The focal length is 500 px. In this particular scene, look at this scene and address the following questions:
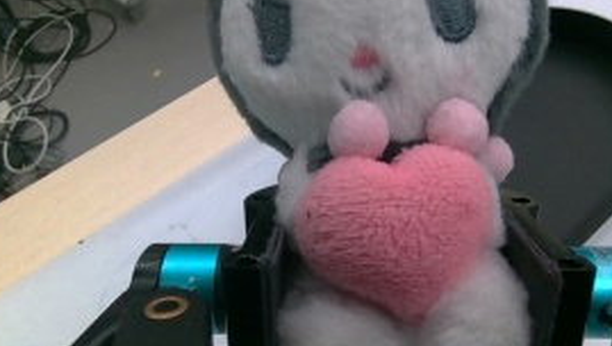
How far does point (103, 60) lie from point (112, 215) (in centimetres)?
119.0

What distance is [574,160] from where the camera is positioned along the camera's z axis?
31.7cm

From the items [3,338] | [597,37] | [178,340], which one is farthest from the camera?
[597,37]

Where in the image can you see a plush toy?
(381,155)

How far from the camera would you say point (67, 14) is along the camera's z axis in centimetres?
151.7

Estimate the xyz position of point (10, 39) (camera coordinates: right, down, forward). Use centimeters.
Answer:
(-82.7, -37.1, 146.2)

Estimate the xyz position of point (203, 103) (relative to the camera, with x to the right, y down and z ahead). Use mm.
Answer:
(-82, -56, 411)

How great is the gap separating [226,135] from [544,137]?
23.2 centimetres

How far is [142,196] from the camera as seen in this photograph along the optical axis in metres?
0.366

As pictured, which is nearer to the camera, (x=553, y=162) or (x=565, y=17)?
(x=553, y=162)

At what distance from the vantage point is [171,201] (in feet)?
1.112

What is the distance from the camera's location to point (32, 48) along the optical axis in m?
1.469

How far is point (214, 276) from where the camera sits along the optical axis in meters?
0.083

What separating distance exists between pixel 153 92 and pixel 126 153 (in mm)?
999

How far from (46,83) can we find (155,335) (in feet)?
4.940

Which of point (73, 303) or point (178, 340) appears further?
point (73, 303)

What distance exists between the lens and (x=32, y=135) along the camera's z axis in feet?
4.232

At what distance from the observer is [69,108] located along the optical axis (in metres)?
1.336
